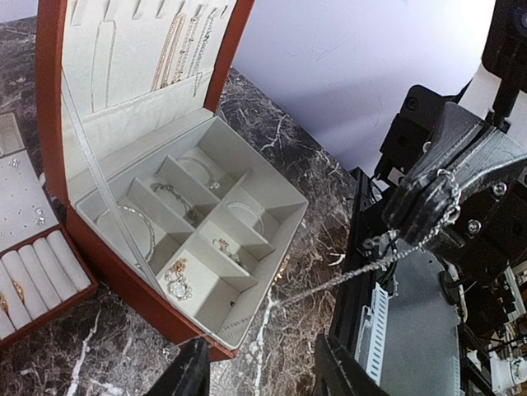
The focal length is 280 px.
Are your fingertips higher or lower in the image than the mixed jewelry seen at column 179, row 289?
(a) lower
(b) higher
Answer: (a) lower
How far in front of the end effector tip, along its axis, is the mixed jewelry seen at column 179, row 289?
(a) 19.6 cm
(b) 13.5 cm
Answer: (b) 13.5 cm
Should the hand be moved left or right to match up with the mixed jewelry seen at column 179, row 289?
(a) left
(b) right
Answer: (a) left
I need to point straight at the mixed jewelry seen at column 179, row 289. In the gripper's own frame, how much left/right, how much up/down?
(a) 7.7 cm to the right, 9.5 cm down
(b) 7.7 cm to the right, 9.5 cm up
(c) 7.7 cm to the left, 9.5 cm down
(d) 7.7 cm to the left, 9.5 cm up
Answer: (c) 7.7 cm to the left, 9.5 cm down
